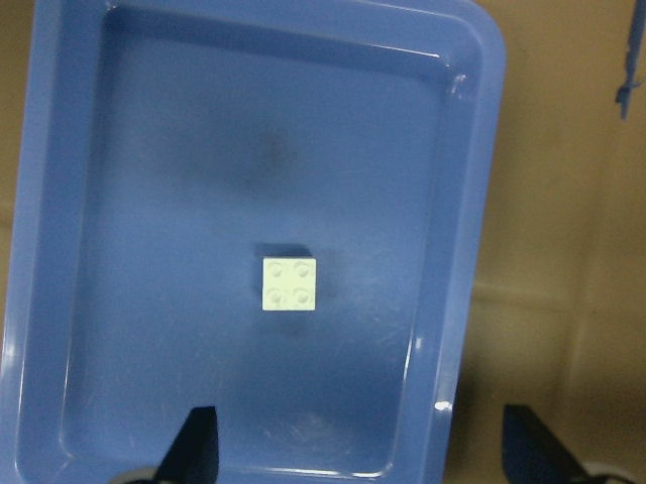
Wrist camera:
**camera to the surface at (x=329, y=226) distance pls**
I'd say 0.306 m.

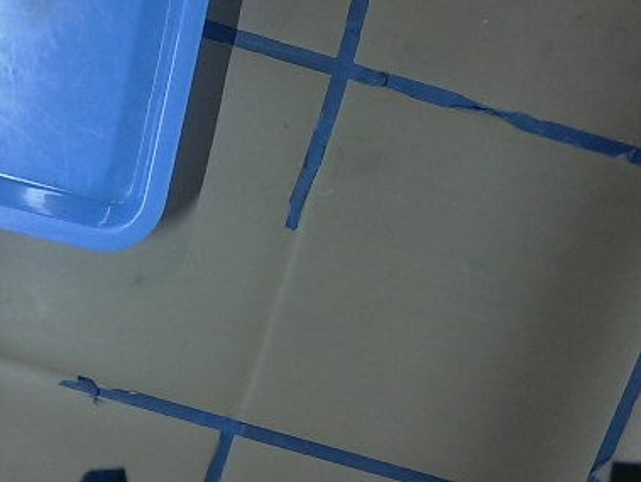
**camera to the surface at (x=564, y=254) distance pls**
I'd say 0.490 m.

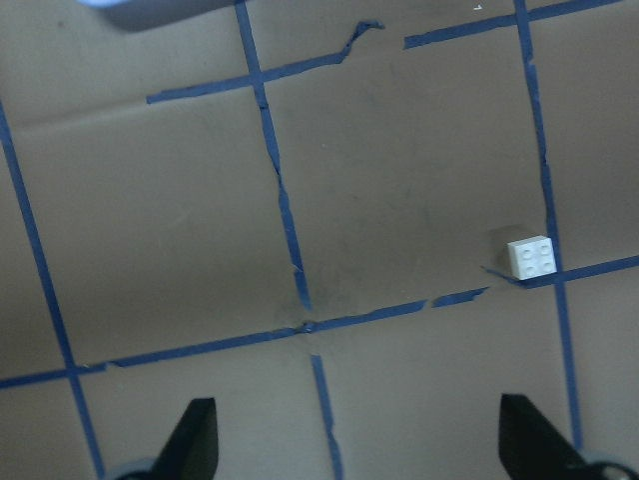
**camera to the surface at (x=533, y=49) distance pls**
I'd say 0.409 m.

